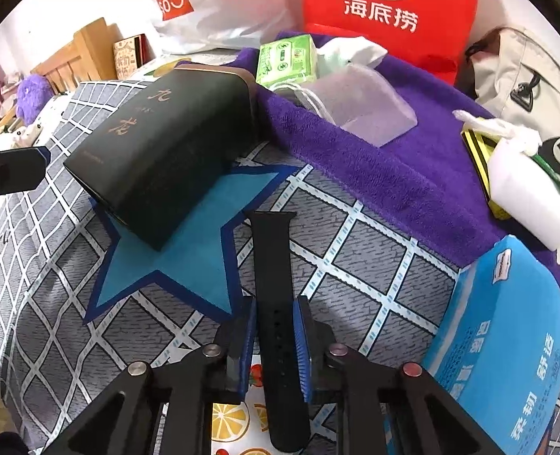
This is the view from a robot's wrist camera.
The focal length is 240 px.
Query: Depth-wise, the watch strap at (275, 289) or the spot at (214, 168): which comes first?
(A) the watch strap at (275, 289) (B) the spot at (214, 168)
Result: (A) the watch strap at (275, 289)
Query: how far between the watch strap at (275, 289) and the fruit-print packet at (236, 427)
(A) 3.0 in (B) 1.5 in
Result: (A) 3.0 in
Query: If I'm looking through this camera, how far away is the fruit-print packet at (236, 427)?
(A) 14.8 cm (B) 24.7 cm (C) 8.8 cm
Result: (C) 8.8 cm
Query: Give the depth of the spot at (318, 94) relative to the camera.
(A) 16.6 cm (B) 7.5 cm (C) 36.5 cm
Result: (A) 16.6 cm
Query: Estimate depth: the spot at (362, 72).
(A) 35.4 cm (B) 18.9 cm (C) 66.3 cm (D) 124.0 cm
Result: (B) 18.9 cm
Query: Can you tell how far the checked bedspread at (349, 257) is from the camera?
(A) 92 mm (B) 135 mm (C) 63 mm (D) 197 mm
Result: (B) 135 mm
